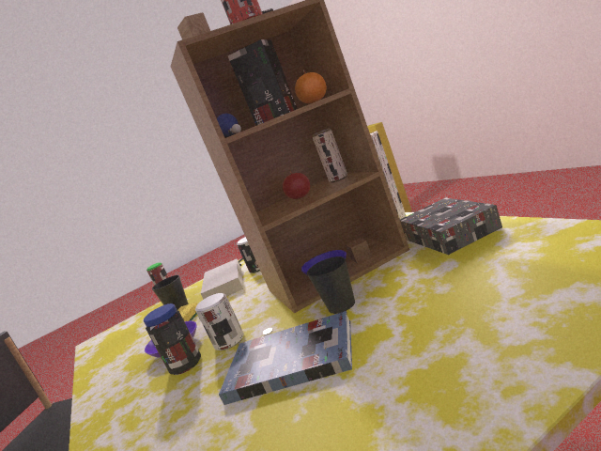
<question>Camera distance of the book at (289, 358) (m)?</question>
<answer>0.783</answer>
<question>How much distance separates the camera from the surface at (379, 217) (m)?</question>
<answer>1.147</answer>
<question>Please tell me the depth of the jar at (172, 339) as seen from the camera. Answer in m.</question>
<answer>0.916</answer>
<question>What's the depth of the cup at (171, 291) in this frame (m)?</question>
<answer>1.305</answer>
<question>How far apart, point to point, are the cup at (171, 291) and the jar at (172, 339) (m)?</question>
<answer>0.408</answer>
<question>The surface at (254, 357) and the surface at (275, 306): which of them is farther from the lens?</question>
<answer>surface at (275, 306)</answer>
